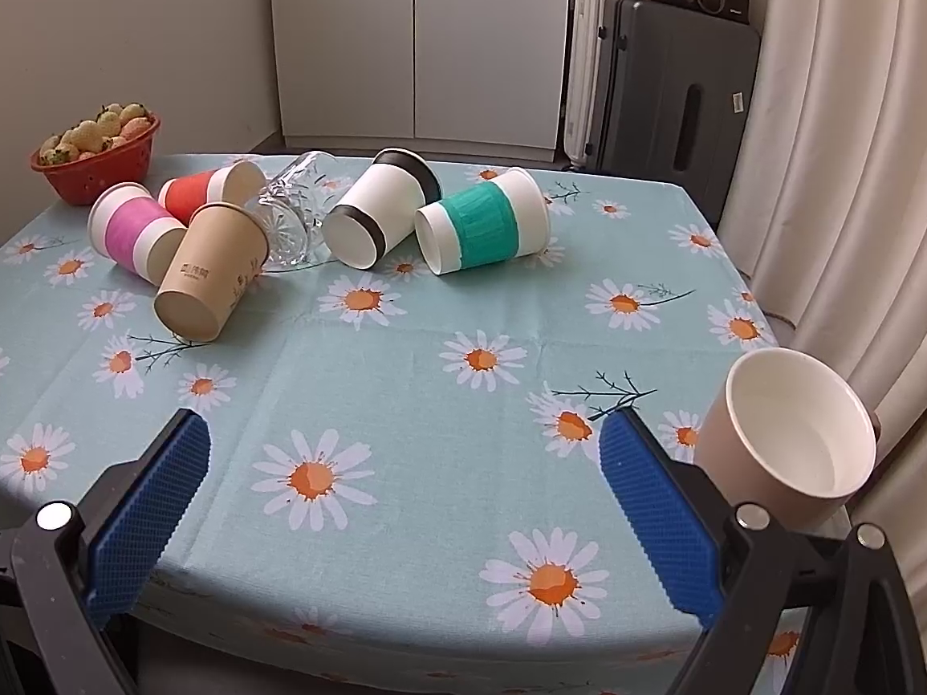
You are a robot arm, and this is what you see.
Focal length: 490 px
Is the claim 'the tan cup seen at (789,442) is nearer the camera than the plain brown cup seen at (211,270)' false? No
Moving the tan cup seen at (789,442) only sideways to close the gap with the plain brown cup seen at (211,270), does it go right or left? Left
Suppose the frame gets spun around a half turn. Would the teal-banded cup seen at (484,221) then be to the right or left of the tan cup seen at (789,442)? Right
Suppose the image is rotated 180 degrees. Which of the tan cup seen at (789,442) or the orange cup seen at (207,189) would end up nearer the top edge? The tan cup
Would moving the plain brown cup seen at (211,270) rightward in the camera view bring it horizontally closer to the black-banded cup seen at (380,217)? Yes
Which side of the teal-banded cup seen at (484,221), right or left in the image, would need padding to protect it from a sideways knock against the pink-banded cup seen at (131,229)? Left
